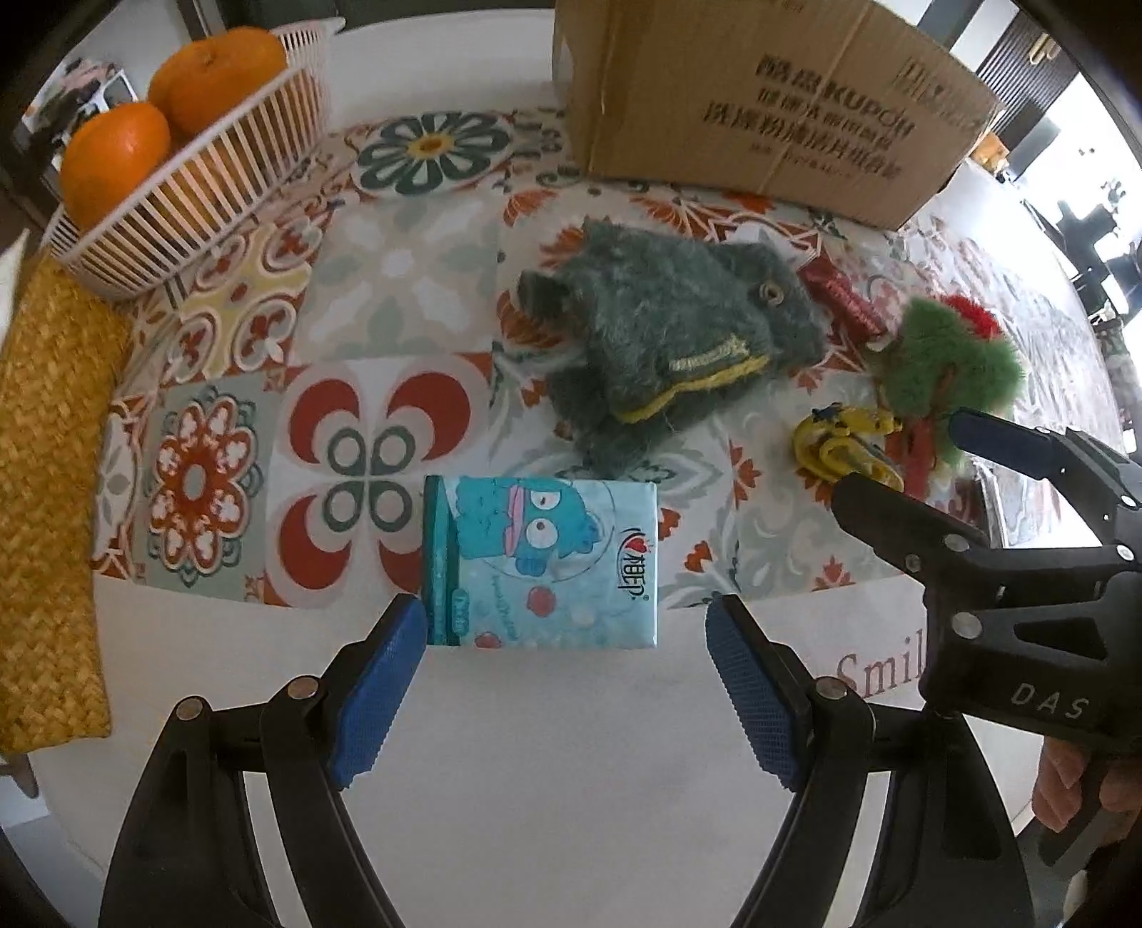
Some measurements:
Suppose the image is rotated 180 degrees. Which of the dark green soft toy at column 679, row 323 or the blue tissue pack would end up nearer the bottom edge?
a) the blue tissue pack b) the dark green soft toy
b) the dark green soft toy
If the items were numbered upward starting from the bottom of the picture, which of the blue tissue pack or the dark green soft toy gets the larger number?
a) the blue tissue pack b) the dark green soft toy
b) the dark green soft toy
